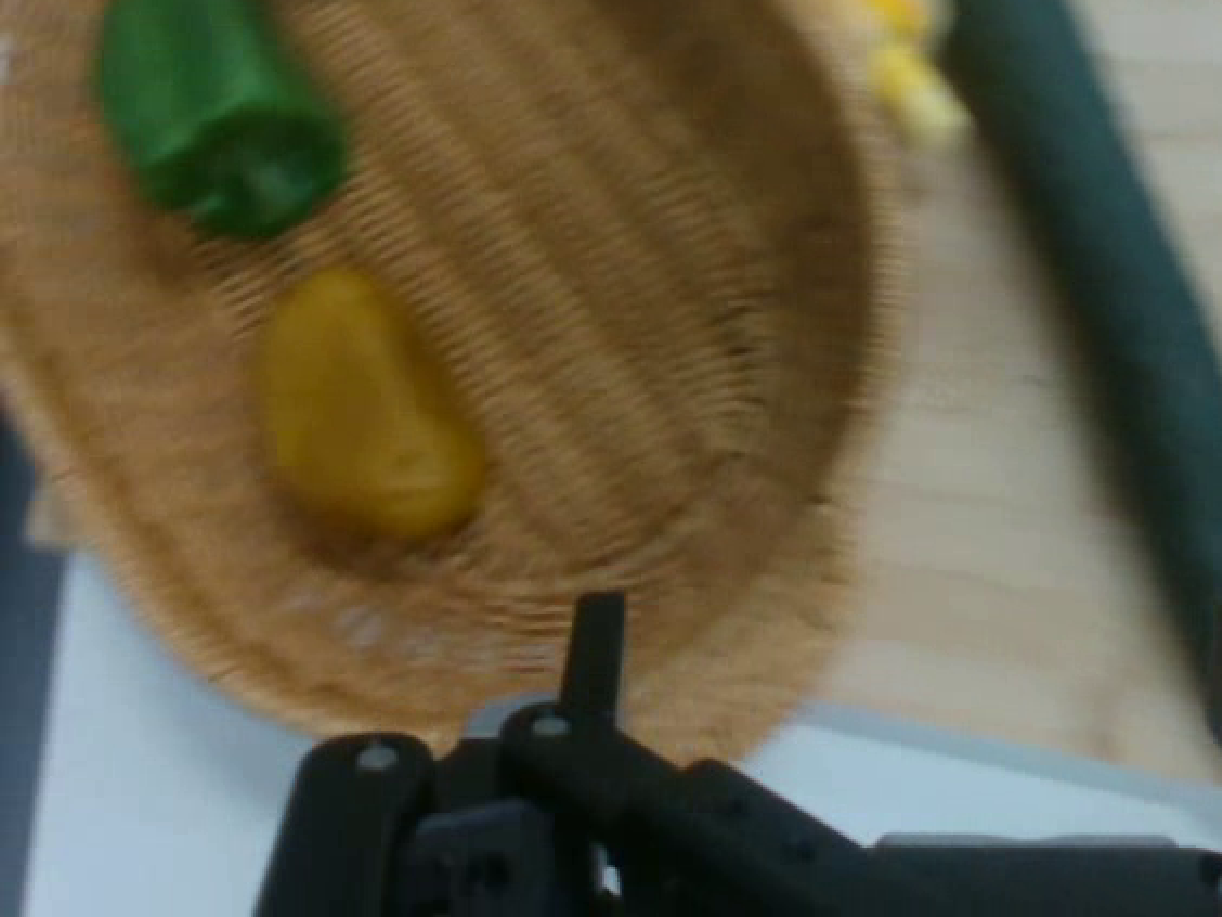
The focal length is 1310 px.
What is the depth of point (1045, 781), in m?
0.384
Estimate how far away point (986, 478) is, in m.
0.393
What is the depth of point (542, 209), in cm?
42.9
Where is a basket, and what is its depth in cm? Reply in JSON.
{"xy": [622, 185], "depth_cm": 42.4}
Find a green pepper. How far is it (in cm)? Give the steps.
Location: (224, 126)
Edges: (125, 161), (287, 52)
Size in pixels = sqrt((287 - 125)**2 + (161 - 52)**2) = 195 px
Actual size ~ 6.1 cm
Distance = focal length * actual size / size in pixels = 1310 * 6.1 / 195 = 41.0 cm
